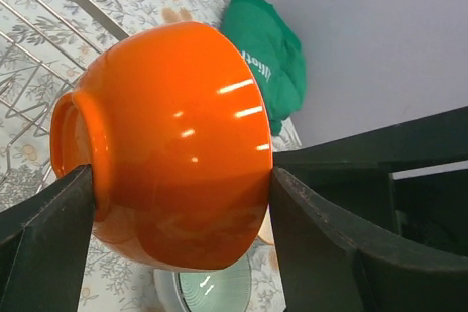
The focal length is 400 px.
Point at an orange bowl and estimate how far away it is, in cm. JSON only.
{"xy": [164, 114], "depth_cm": 13.5}
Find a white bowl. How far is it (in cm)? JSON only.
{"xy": [218, 295], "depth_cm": 42.8}
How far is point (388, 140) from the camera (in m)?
0.18
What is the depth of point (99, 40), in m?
0.49
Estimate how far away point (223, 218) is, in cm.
14.0
